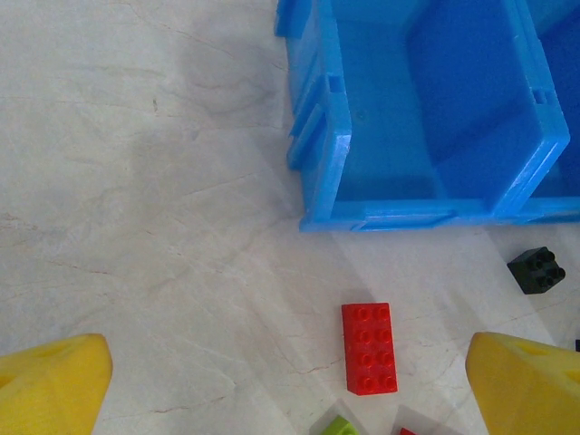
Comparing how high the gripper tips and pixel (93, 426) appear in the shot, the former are higher.
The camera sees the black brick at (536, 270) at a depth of 307 mm.
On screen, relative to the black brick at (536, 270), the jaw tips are lower.
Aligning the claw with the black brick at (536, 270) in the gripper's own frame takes 220 mm right and 103 mm down.
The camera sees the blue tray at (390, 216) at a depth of 252 mm.
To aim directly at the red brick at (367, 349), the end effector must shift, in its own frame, down.
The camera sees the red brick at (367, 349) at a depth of 257 mm.
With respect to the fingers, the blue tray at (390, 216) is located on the right.
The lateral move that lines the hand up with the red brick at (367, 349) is 59 mm right.
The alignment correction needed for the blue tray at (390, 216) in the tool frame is 74 mm right and 36 mm down.
